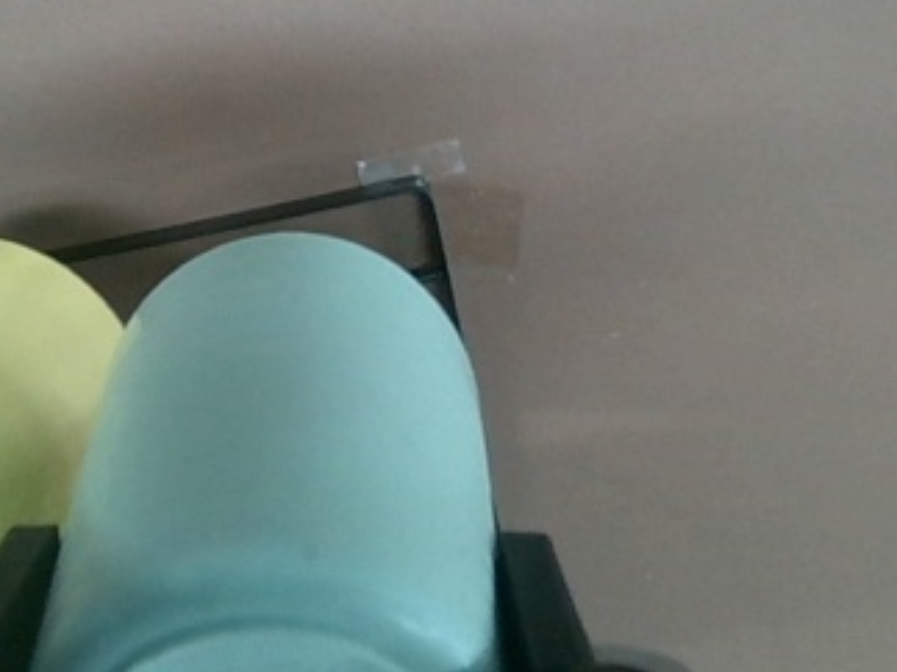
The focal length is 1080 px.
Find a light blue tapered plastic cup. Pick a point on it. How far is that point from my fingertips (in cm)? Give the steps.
Where the fingertips would meet: at (286, 581), depth ≈ 16.4 cm
Light blue tapered plastic cup: at (267, 665), depth ≈ 12.4 cm
Forward = object depth - fingertip depth = 12.4 - 16.4 = -4.0 cm
Right of the fingertips ≈ 0.1 cm
Down from the fingertips ≈ -0.5 cm
Straight-line distance = √(forward² + right² + down²) = √((-4.0)² + 0.1² + (-0.5)²) = 4.0 cm
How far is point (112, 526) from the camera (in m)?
0.141
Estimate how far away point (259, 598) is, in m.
0.125
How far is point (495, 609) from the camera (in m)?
0.140
